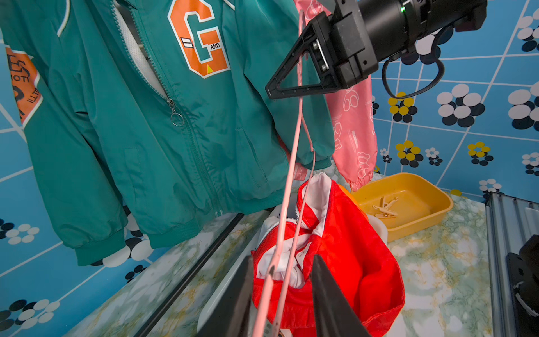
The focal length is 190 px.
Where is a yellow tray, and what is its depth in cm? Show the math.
Position in the image: (422, 206)
Opposite edges: (393, 175), (415, 232)
Size in pixels = √((415 - 393)² + (232 - 175)²) = 61 px
Real size ≈ 18.3 cm
Distance from the camera = focal length · real size / size in pixels = 190 · 18.3 / 61 = 57.0 cm
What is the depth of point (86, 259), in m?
0.37
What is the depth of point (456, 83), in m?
0.53
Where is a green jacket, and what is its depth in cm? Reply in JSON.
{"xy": [111, 151], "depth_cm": 29.3}
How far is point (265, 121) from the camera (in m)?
0.33
